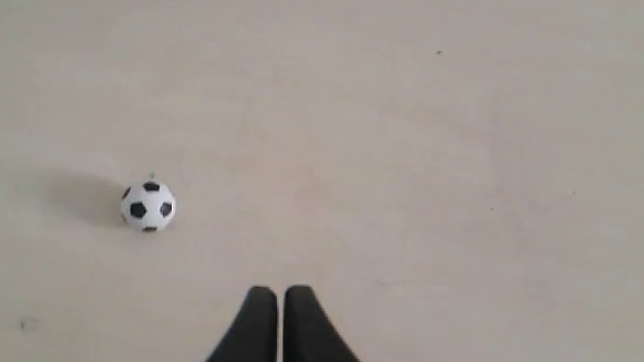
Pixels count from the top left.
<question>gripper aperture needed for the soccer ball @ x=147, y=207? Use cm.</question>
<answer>About 3.4 centimetres.</answer>
